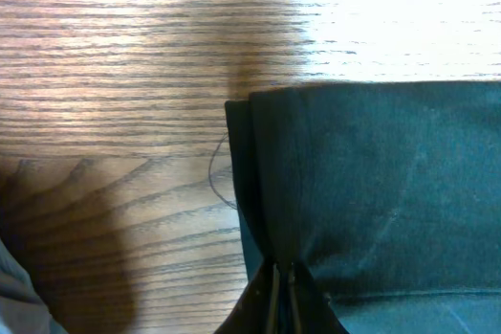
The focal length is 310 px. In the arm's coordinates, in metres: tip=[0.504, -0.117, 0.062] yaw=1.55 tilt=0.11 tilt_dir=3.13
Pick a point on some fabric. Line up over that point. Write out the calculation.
Fabric: at (412, 184)
Going straight down, the gripper lands at: (283, 188)
Gap right in the picture ~ 0.064 m
Gap up in the picture ~ 0.003 m
Picture right, in the arm's axes = (cos(yaw), sin(yaw)) = (cos(1.55), sin(1.55)) = (0.021, 1.000)
Picture up, in the arm's axes = (-sin(yaw), cos(yaw)) = (-1.000, 0.021)
Move = gap right * picture right + gap up * picture up = 0.064 * (0.021, 1.000) + 0.003 * (-1.000, 0.021) = (-0.002, 0.064) m
New position = tip + move = (0.504, -0.117) + (-0.002, 0.064) = (0.502, -0.053) m
Length of the move = sqrt((-0.002)**2 + 0.064**2) = 0.064 m
Lined up to begin with (within 0.02 m)? 0.064 >= 0.02, so no
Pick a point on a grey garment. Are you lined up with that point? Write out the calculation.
Grey garment: at (12, 310)
Going straight down, the gripper lands at: (283, 188)
Gap right in the picture ~ -0.131 m
Gap up in the picture ~ -0.057 m
Picture right, in the arm's axes = (cos(yaw), sin(yaw)) = (cos(1.55), sin(1.55)) = (0.021, 1.000)
Picture up, in the arm's axes = (-sin(yaw), cos(yaw)) = (-1.000, 0.021)
Move = gap right * picture right + gap up * picture up = -0.131 * (0.021, 1.000) + (-0.057) * (-1.000, 0.021) = (0.054, -0.132) m
New position = tip + move = (0.504, -0.117) + (0.054, -0.132) = (0.558, -0.249) m
Length of the move = sqrt(0.054**2 + (-0.132)**2) = 0.143 m
Lined up (within 0.02 m)? 0.143 >= 0.02, so no
